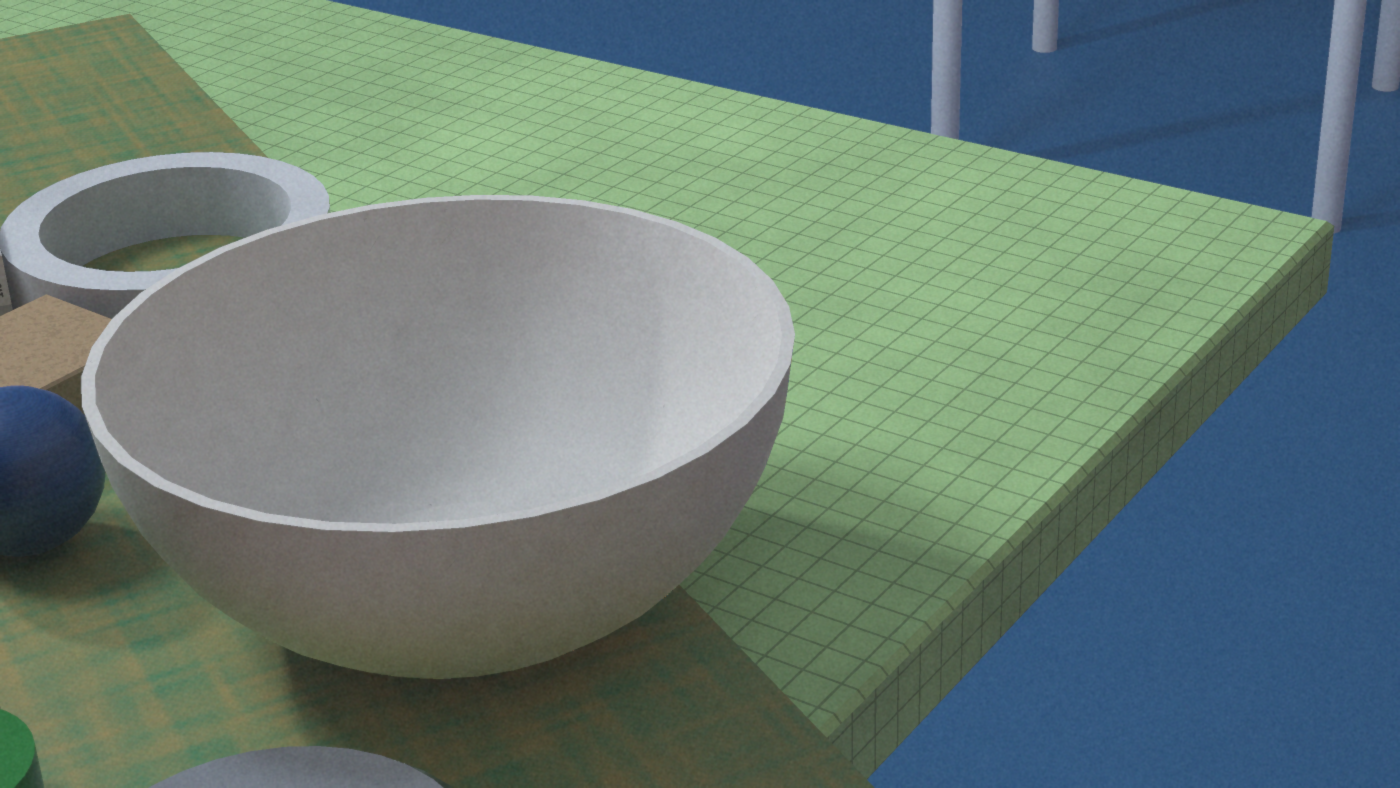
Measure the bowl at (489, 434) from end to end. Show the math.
Physical size ≈ 14.8 cm
Edge pixels: (100, 457), (782, 417)
Size in pixels = √((782 − 100)² + (457 − 417)²) = 683 px
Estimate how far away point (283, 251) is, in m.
0.59
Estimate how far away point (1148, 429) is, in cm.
64.0
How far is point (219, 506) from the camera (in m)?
0.47
